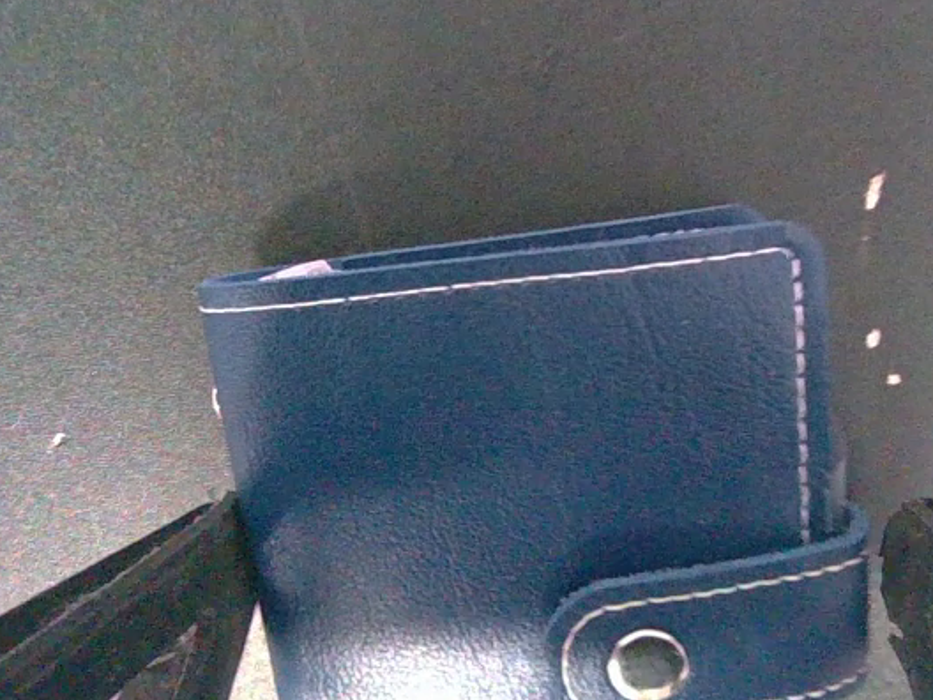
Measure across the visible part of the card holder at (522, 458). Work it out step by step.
Physical size ≈ 7.2 cm
Edges: (246, 531), (841, 451)
Size in the image = √((841 - 246)² + (531 - 451)²) = 600 px
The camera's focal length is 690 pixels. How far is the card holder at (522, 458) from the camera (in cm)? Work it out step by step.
Depth = focal length × physical size / size in the image = 690 × 7.2 / 600 = 8.3 cm
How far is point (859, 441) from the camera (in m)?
0.10
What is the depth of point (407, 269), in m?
0.08
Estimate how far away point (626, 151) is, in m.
0.10
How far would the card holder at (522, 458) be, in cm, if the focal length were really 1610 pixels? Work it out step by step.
Depth = focal length × physical size / size in the image = 1610 × 7.2 / 600 = 19.3 cm
